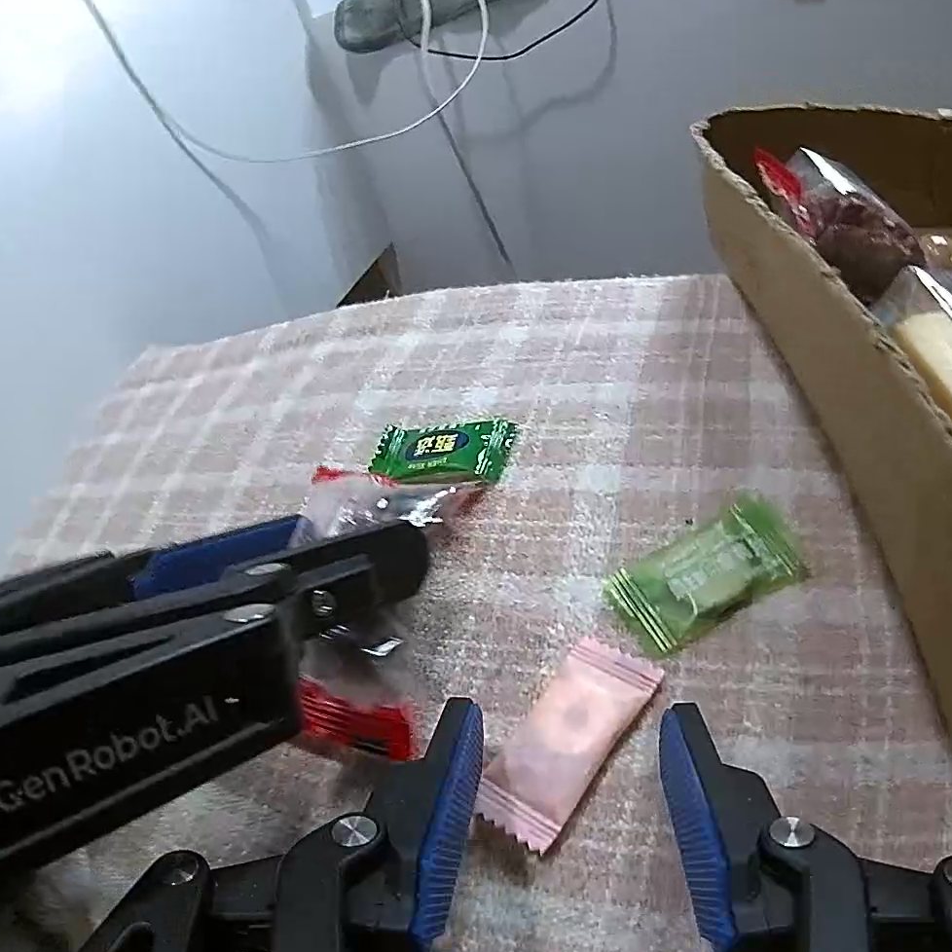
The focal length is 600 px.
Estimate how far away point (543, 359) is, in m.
0.207
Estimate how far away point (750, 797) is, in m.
0.088
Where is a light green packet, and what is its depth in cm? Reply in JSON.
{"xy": [703, 572], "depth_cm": 14.0}
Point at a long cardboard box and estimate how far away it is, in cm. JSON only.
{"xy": [902, 439], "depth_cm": 9.6}
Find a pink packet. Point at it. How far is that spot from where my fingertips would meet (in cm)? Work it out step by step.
Where the fingertips would meet: pixel (569, 732), depth ≈ 12.9 cm
Pink packet: pixel (571, 755), depth ≈ 12.1 cm
Ahead = object depth - fingertip depth = 12.1 - 12.9 = -0.8 cm
Right of the fingertips ≈ 0.0 cm
Down from the fingertips ≈ 0.3 cm
Straight-line distance = sqrt(ahead^2 + right^2 + down^2) = sqrt((-0.8)^2 + 0.0^2 + 0.3^2) = 0.9 cm
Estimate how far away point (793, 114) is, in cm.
18.4
